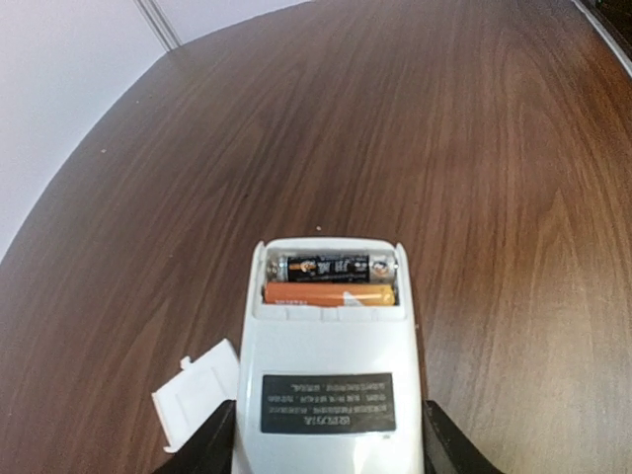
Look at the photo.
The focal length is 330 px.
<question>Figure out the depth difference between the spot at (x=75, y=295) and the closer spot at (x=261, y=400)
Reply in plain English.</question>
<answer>0.120 m.</answer>
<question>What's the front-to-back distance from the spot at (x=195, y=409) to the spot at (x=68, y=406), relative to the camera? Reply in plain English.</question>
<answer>Depth difference is 0.026 m.</answer>
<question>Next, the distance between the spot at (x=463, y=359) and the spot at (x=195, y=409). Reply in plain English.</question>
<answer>Close to 0.110 m.</answer>
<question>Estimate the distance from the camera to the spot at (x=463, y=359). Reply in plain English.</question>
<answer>0.105 m from the camera.</answer>
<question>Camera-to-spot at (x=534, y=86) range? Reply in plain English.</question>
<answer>Estimated at 0.167 m.</answer>
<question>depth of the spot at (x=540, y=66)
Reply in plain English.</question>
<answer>Around 0.176 m.</answer>
